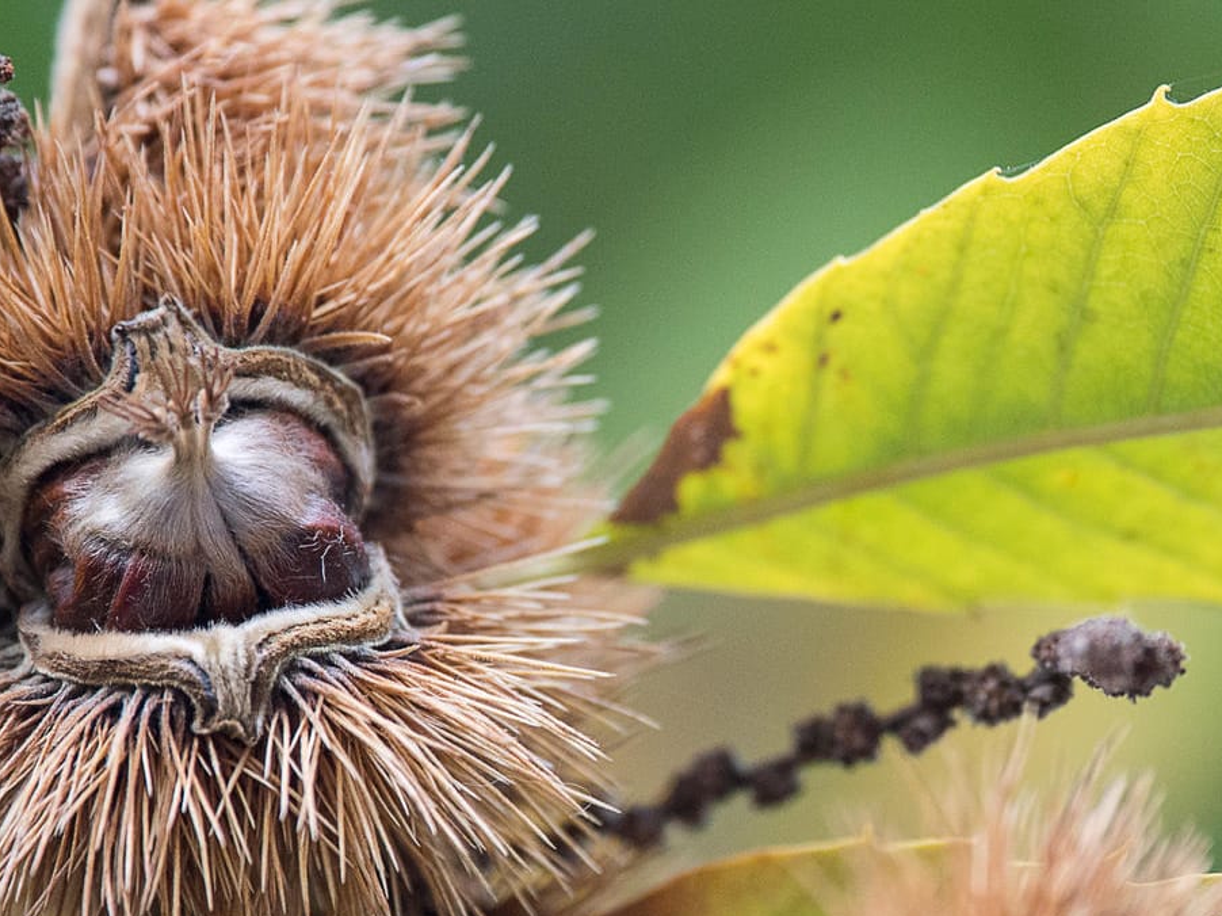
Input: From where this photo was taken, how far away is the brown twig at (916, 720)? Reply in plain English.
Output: The distance from the camera to the brown twig at (916, 720) is 203mm.
